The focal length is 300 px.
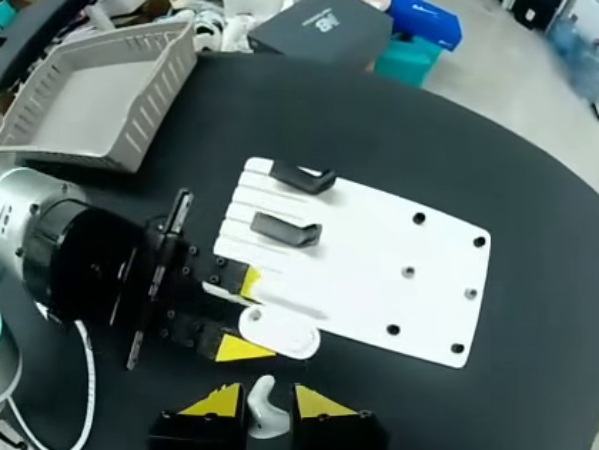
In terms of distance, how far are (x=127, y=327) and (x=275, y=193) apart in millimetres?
205

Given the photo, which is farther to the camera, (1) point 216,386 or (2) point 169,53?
(2) point 169,53

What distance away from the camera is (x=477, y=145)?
35.3 cm

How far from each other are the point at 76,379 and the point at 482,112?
1.829 m

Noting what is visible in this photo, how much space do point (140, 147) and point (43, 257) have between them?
0.888 ft

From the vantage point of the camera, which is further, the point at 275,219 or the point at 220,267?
the point at 275,219

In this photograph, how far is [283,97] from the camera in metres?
0.377

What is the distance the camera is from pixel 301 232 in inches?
11.29

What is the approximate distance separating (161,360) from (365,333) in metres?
0.222

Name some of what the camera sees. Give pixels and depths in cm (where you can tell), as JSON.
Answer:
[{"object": "white earbud", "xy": [264, 415]}, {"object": "case", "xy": [287, 335], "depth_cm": 16.8}]

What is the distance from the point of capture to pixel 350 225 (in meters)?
0.312

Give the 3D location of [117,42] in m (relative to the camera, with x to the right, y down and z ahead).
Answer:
(-0.292, -0.332, 0.378)

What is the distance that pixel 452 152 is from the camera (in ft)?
1.143

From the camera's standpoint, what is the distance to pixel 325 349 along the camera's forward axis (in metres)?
0.282

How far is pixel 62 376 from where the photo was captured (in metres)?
0.271

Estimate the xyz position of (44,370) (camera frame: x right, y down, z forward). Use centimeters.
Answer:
(-35.7, 19.1, 27.2)

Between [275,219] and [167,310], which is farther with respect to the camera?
[275,219]

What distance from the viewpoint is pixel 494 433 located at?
24.4 centimetres
